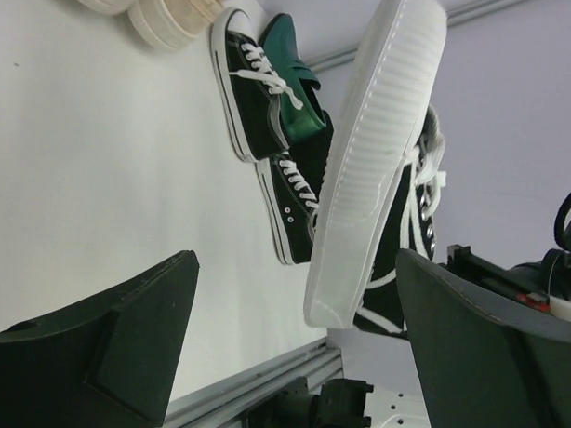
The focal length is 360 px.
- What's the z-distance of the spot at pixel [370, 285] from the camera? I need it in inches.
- 9.3 inches
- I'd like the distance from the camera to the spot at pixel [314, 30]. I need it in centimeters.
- 85.6 centimeters
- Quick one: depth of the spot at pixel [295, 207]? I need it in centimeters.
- 64.2 centimeters
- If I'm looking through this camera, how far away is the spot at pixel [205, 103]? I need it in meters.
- 0.536 meters
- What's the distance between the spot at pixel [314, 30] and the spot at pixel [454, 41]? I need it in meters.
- 0.325 meters
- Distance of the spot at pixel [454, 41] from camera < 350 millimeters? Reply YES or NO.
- NO
